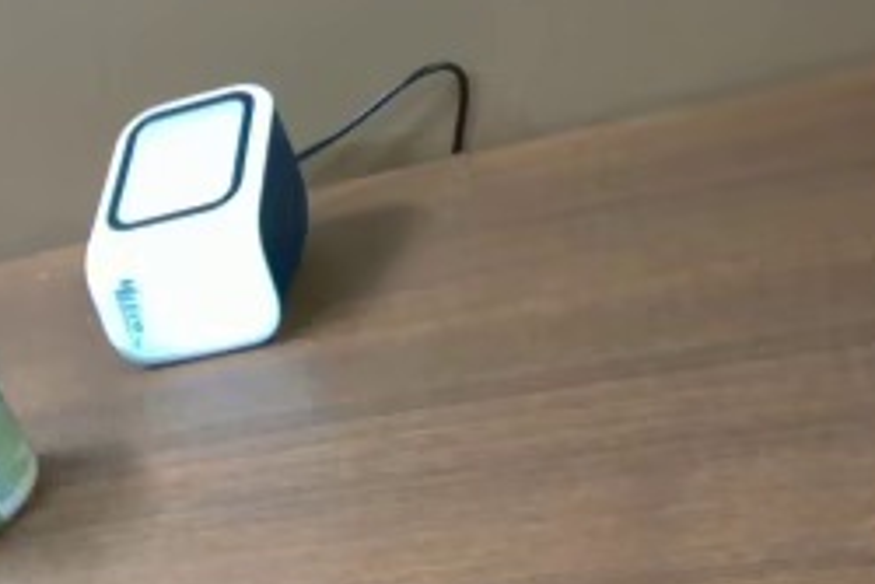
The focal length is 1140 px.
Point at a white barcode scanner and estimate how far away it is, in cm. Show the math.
Position in the image: (201, 208)
Edges: (88, 254), (306, 200)
Size in pixels = sqrt((306 - 88)^2 + (254 - 200)^2) = 225 px
Real size: about 10.7 cm
Distance = focal length * real size / size in pixels = 1140 * 10.7 / 225 = 54.2 cm
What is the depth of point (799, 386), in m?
0.386
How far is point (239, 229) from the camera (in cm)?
50.8
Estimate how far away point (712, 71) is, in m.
0.613
